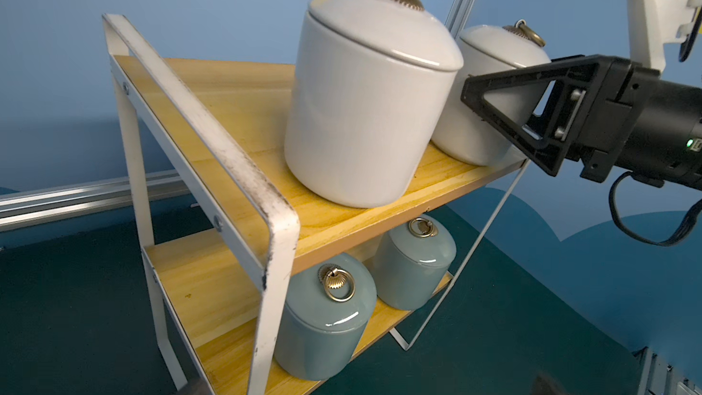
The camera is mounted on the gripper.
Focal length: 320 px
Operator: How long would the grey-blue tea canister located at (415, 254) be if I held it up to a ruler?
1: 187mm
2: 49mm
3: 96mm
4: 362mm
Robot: 3
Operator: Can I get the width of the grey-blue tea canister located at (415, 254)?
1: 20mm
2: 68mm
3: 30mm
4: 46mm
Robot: 2
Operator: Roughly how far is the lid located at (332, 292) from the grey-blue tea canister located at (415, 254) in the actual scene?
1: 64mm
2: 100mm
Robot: 2
